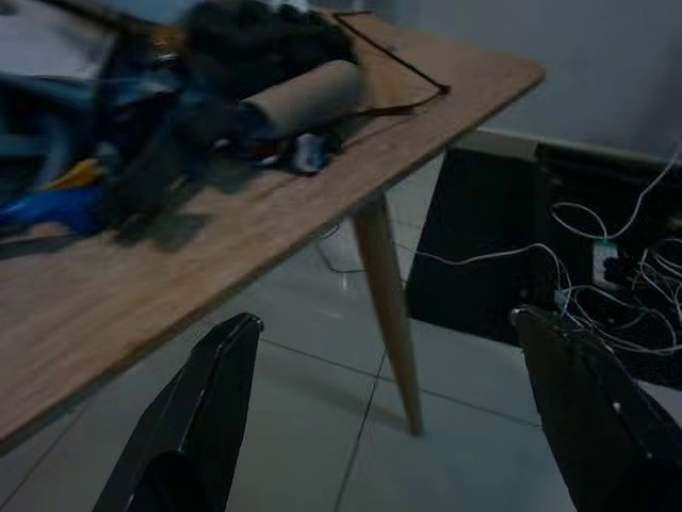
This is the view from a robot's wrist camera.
Depth check: is pixel (228, 441) in front of the cardboard tube @ (304, 94) from the camera's point of view? (yes/no) Yes
If you stretched a string from pixel (555, 296) straight to the cardboard tube @ (304, 94), how long would it be (millimeters)? Digits only. 1012
Check: pixel (7, 490) nearer than 2000mm to camera? (yes/no) Yes
depth check: pixel (555, 296) beyond pixel (390, 83)? (yes/no) Yes
For this image, determine the depth of pixel (103, 210). [millimeters] Digits only. 203
is pixel (116, 236) closer than 100mm to the camera
(yes/no) No
